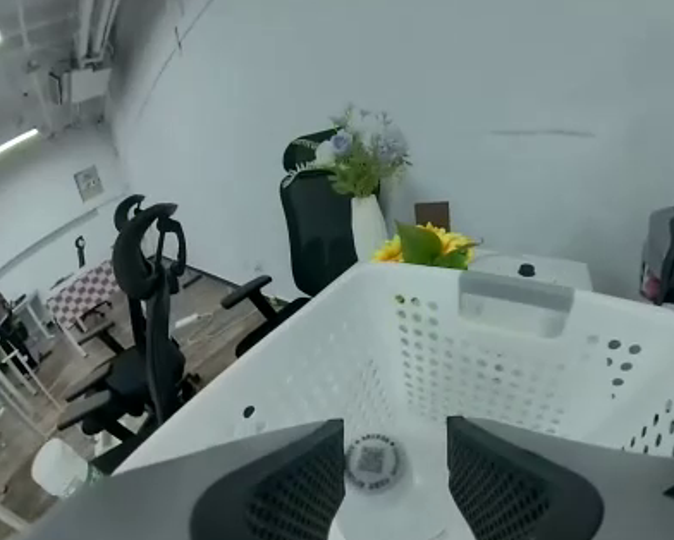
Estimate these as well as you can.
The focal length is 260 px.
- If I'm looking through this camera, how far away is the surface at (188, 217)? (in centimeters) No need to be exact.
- The surface at (188, 217) sits about 291 centimeters away.
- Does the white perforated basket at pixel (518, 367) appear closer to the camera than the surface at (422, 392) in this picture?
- Yes
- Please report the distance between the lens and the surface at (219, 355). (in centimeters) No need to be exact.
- Depth: 186 centimeters.
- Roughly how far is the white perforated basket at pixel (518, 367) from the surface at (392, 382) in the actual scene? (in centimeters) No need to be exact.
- ~14 centimeters
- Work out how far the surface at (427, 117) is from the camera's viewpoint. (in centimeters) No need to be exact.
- About 78 centimeters from the camera.
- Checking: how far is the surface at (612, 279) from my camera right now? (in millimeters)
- About 544 millimeters.
